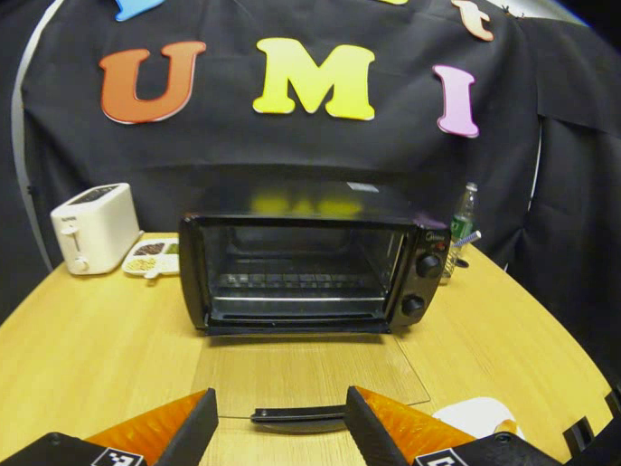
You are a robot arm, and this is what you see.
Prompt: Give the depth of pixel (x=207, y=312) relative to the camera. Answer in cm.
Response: 33.1 cm

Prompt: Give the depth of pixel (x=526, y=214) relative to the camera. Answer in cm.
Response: 85.7 cm

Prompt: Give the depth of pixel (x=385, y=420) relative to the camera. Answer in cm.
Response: 9.4 cm

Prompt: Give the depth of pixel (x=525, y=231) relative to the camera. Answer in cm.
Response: 85.8 cm

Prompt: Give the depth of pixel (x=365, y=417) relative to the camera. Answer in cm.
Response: 9.9 cm

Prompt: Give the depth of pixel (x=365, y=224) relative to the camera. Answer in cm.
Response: 30.4 cm

